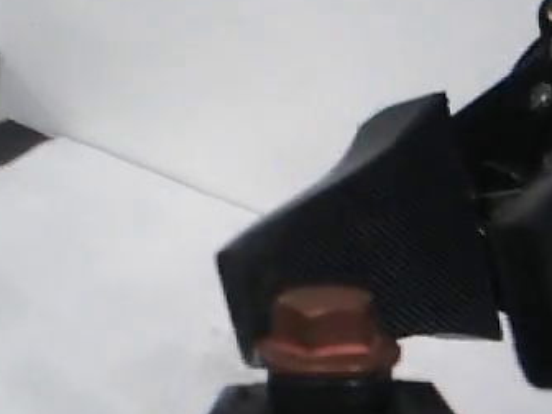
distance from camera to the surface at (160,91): 768 mm
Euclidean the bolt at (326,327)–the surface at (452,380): 573 mm
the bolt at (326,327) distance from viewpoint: 107 mm
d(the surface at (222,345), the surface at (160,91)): 271 mm
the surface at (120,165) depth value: 812 mm
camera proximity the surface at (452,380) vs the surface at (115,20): The surface at (452,380)
